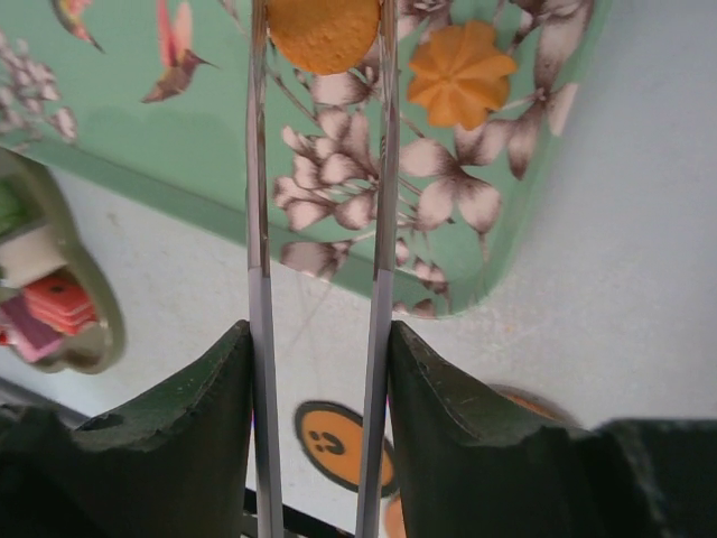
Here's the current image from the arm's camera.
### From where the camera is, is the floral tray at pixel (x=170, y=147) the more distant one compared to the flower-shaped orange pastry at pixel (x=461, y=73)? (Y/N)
Y

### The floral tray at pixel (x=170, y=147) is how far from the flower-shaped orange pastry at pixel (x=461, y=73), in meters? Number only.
0.189

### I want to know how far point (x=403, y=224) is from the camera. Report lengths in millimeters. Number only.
250

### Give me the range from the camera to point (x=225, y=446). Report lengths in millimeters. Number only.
101

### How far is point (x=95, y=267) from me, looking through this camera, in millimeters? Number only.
404

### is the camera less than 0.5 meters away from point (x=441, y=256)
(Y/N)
Y

